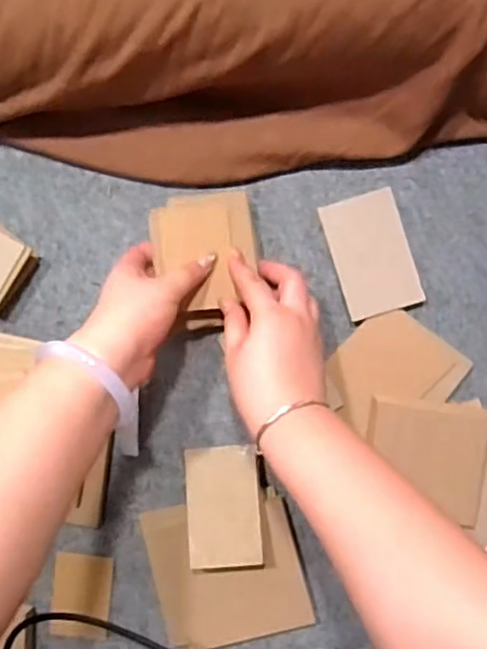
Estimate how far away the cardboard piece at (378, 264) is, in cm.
59.9
